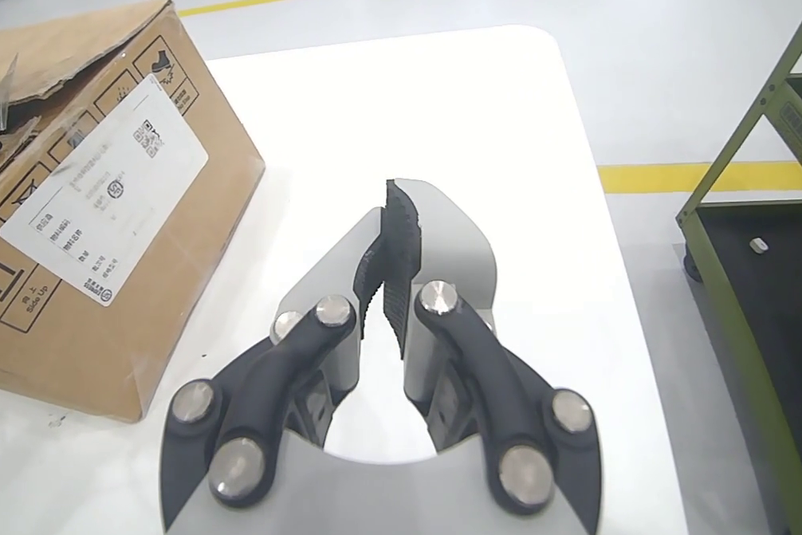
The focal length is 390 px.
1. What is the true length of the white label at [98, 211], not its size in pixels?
Approximately 12.1 cm.
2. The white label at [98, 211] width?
roughly 6.8 cm
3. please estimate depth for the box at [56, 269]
Roughly 19.0 cm.
